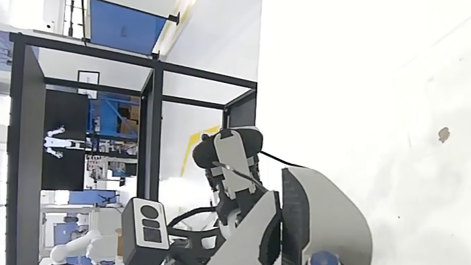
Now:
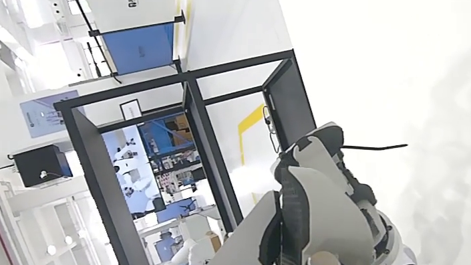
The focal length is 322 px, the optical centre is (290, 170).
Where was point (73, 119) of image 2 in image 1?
[23, 59]
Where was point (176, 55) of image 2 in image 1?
[156, 49]
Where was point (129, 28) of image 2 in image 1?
[121, 5]
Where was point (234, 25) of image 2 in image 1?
[221, 43]
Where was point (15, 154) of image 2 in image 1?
out of view
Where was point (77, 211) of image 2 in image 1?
out of view
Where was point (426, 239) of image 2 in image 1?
out of view
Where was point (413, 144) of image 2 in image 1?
hidden
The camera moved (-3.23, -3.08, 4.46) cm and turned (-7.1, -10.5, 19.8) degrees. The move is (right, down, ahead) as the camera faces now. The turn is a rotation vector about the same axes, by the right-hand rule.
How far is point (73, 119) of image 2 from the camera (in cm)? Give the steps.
Match in image 1: (23, 59)
Lens distortion: too large to triangulate
Estimated depth ≈ 74.9 cm
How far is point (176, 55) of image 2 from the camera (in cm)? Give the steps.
Match in image 1: (156, 49)
Lens distortion: small
With the camera's turn undone = (156, 49) rotated by (7.1, 10.5, -19.8) degrees = (178, 55)
Parallax in x = 178 - 176 = 2 px, too small to triangulate
Estimated depth ≈ 475.9 cm
